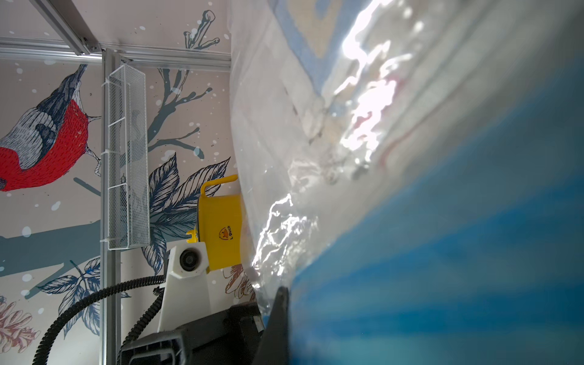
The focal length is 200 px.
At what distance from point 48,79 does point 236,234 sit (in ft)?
2.28

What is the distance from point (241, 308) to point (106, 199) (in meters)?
0.55

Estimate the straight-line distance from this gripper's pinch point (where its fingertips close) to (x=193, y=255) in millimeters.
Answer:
163

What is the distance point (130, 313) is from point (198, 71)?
2.321ft

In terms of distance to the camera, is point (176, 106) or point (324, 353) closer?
point (324, 353)

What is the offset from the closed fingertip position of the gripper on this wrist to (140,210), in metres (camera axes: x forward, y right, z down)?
(0.430, -0.384, 0.021)

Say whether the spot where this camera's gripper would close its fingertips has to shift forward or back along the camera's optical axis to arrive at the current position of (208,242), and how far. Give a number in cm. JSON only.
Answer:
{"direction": "forward", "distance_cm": 33.4}

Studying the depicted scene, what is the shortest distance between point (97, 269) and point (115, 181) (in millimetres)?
224

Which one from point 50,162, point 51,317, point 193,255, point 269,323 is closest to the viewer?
point 269,323

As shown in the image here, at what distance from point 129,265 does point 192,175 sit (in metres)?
0.28

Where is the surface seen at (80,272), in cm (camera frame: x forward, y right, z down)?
(53.1, -54.6, 22.5)

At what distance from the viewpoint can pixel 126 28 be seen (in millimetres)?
578

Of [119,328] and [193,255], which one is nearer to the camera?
[193,255]

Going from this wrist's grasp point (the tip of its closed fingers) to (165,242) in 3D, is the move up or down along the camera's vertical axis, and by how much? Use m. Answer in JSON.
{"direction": "down", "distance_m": 0.118}

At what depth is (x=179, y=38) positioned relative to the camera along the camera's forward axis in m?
0.64

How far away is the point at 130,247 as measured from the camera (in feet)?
1.61

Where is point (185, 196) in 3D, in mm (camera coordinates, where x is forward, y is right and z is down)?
(633, -325, 47)

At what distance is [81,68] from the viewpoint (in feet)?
2.00

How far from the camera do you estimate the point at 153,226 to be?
0.60 metres

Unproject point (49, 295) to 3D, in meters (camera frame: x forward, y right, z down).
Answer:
(0.507, -0.598, 0.267)

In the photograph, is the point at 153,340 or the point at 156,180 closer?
the point at 153,340

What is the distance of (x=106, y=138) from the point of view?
0.55m

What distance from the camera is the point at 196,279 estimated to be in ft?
0.70

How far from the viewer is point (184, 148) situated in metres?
0.66

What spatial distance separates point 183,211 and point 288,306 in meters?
0.63

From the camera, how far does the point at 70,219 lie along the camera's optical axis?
1.788 ft

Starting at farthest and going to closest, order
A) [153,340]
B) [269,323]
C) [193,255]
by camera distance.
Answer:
[193,255] > [153,340] > [269,323]
